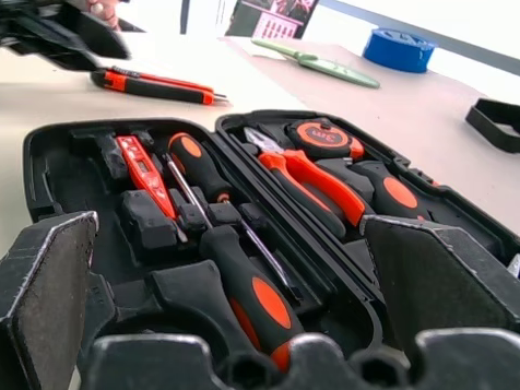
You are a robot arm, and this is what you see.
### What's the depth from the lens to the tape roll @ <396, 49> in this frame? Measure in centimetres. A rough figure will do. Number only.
76

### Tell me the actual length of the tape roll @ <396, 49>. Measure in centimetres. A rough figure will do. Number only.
11

